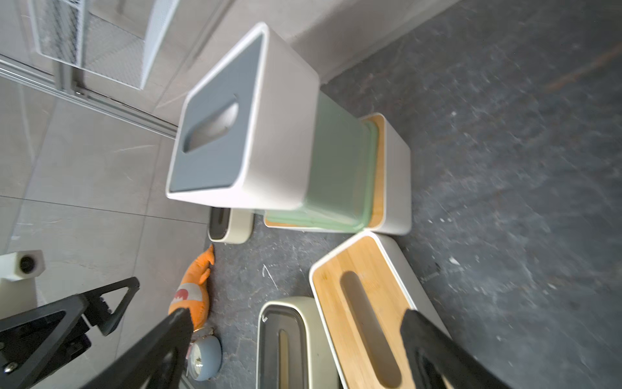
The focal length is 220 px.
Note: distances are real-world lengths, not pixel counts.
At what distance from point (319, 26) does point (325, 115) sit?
29.5 centimetres

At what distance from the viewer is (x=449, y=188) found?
0.28 metres

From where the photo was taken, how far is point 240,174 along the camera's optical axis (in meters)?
0.14

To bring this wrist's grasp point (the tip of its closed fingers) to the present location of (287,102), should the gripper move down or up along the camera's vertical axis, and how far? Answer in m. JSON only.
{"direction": "up", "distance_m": 0.115}

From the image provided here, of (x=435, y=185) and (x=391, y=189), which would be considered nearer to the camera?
(x=391, y=189)

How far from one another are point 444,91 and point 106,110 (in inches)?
33.58

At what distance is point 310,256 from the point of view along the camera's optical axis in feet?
1.34

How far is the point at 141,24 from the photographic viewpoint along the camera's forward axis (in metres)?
0.42

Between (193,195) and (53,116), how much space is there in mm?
701

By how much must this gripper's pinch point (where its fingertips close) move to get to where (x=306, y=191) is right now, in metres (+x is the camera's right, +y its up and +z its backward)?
(0.005, 0.053, -0.083)

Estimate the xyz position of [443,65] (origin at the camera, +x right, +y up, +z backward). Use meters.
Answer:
(0.204, 0.171, -0.308)

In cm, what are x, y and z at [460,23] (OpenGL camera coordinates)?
(22.4, 22.3, -30.3)

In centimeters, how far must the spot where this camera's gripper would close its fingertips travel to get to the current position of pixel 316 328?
24.8

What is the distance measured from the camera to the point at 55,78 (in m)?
0.54

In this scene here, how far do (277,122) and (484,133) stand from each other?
261 mm

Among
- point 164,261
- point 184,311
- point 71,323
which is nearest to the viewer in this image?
point 184,311

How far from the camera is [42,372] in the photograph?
21.0 cm

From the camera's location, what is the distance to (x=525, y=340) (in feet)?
0.69

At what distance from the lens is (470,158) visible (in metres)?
0.27

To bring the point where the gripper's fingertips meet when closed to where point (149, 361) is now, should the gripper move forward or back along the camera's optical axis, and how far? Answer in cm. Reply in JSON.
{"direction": "back", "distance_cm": 2.7}

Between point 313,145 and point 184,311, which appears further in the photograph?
point 313,145

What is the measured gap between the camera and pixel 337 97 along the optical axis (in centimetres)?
43.8

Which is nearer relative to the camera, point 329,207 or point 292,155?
point 292,155

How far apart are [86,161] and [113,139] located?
0.09 metres

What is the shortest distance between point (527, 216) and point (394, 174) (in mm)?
134

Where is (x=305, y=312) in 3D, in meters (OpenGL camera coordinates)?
(0.008, -0.159, -0.318)

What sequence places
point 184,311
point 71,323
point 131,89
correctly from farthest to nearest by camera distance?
point 131,89 > point 71,323 > point 184,311
